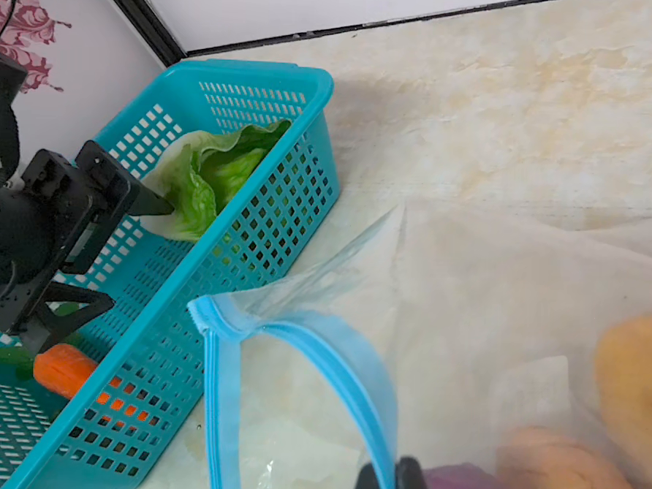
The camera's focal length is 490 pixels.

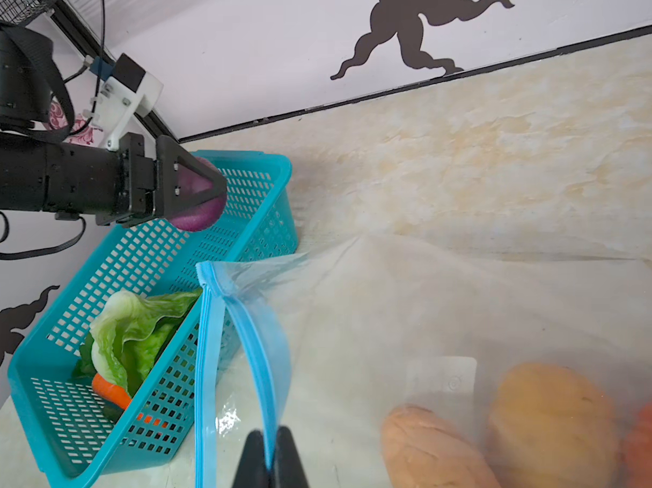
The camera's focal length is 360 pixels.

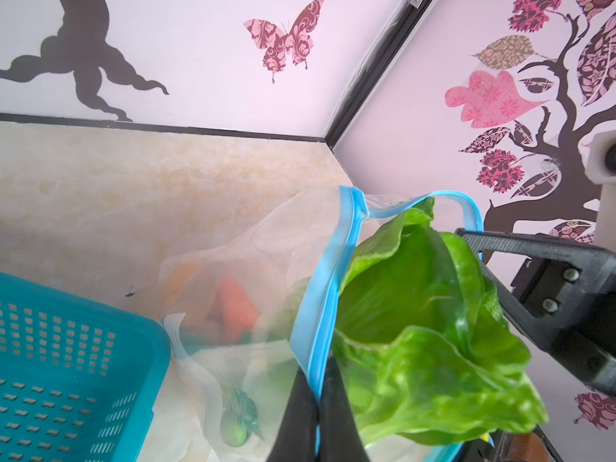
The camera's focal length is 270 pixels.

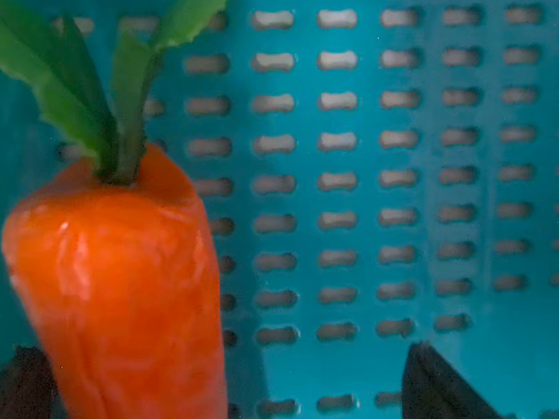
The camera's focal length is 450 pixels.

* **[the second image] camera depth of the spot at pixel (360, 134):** 53 cm
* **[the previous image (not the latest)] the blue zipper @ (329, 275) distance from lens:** 9 cm
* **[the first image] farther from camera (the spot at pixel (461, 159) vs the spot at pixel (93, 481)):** The spot at pixel (461, 159)
